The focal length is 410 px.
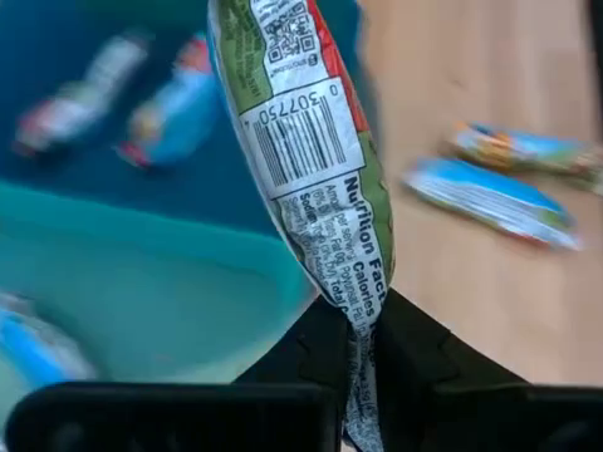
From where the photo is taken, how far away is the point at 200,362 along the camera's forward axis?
0.262m

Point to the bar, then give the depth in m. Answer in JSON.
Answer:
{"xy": [303, 138], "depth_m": 0.084}

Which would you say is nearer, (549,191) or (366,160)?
(366,160)

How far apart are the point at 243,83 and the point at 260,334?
210 mm

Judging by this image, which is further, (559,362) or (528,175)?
(528,175)

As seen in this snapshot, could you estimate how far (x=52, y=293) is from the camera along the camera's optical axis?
0.270 meters

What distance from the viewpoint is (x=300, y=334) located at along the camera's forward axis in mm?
73

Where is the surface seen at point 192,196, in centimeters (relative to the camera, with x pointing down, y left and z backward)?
(-2.2, 8.1, -30.5)

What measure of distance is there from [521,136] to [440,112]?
0.223 ft

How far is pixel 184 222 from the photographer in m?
0.224

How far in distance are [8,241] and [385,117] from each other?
0.980 ft

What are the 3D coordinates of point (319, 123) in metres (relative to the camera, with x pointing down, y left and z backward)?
(-0.021, -0.004, -0.084)

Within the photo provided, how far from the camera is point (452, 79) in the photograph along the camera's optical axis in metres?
0.359

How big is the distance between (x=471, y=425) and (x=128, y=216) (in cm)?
22.1

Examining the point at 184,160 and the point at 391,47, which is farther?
the point at 391,47

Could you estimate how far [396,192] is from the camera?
0.315 m

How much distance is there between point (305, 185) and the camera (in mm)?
84

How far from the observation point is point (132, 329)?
0.871 feet
